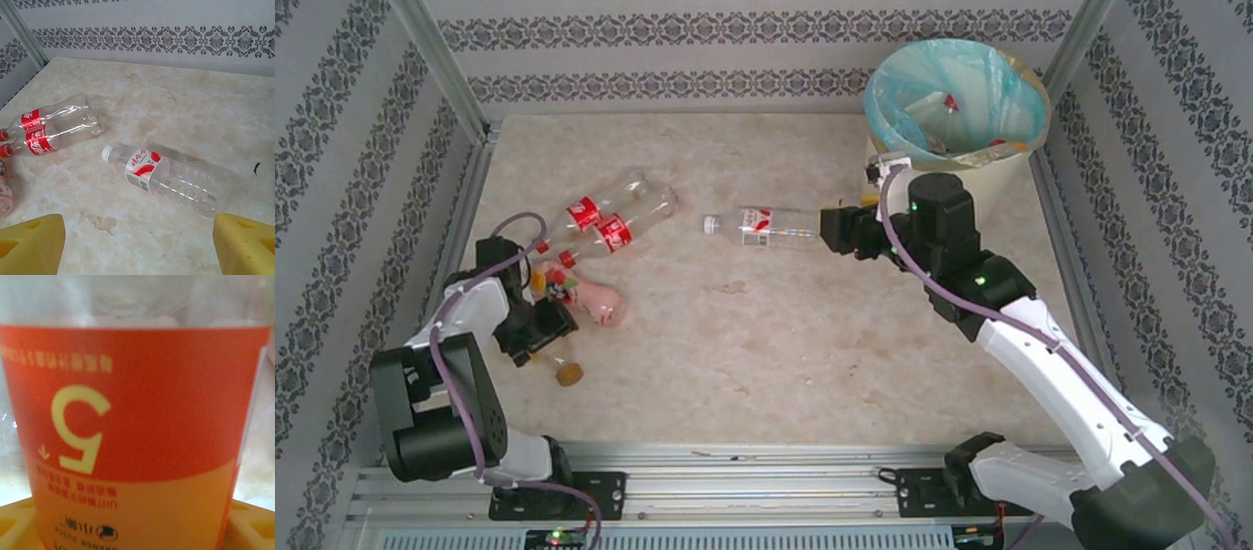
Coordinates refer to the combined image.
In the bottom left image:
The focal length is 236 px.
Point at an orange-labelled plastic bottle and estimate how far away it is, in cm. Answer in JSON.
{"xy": [135, 424], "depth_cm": 4.3}
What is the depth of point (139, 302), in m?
0.083
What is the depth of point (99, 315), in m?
0.083
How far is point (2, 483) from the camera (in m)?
0.104
